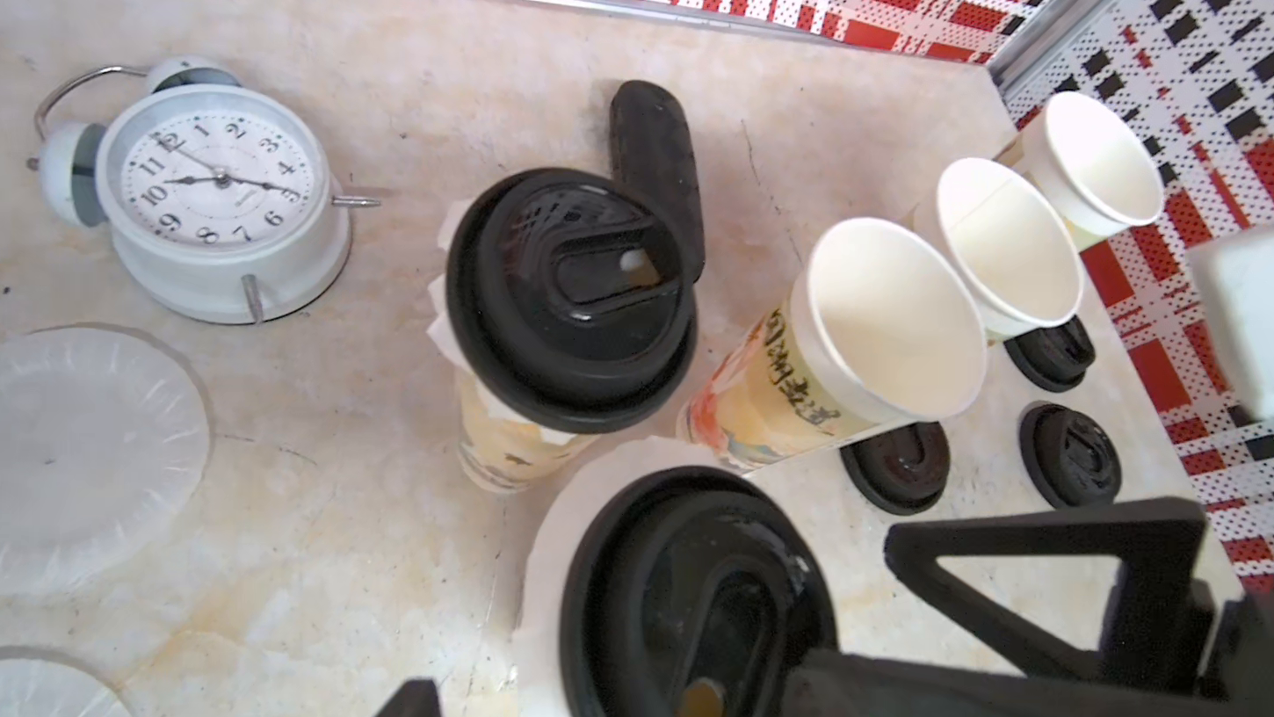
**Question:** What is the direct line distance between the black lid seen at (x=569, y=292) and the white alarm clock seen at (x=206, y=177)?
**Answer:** Approx. 24.1 centimetres

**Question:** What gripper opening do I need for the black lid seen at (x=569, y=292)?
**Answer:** Approx. 7.9 centimetres

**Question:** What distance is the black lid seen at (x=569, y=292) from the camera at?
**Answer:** Approx. 18.8 centimetres

